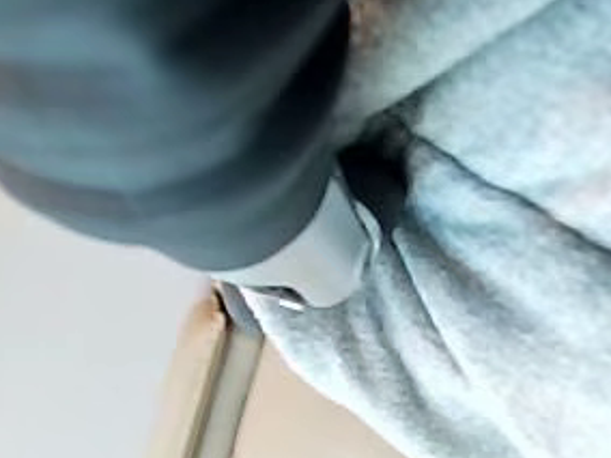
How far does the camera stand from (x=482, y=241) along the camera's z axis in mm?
92

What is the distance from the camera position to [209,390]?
3.172 feet

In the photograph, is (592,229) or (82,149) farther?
(592,229)

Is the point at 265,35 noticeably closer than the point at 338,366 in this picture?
Yes

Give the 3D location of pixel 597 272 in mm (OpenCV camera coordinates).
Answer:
(37, 6, 85)

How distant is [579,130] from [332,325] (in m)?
0.05

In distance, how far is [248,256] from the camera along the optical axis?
8.6 cm

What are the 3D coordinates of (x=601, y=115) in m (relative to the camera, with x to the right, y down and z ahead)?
(0.035, -0.013, 0.081)

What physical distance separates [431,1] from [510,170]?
2.3 cm

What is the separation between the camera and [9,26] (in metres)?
0.06

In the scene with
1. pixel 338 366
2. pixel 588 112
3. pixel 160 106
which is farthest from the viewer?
pixel 338 366

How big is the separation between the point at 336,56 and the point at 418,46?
1.4 cm

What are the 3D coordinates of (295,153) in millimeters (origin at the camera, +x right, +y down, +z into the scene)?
(-1, -8, 75)

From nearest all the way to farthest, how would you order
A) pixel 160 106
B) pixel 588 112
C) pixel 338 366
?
pixel 160 106 < pixel 588 112 < pixel 338 366

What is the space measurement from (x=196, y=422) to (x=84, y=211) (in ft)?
3.11

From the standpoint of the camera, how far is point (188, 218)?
0.07 metres

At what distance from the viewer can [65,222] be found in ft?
0.25

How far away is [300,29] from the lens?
6.7cm

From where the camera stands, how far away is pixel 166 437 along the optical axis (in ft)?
3.14

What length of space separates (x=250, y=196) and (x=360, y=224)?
28mm

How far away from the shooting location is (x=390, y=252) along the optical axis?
103 mm

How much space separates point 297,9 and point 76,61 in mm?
21
